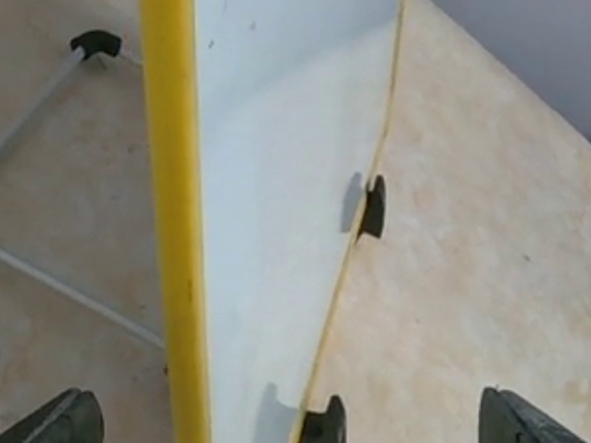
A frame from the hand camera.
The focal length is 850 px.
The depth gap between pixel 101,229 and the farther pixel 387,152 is 19.6 centimeters.
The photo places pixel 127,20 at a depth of 45.1 centimeters.
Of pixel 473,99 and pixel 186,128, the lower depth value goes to pixel 186,128.
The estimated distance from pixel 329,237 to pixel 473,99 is 41.8 centimeters.
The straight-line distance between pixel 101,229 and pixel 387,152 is 24.1 centimeters.
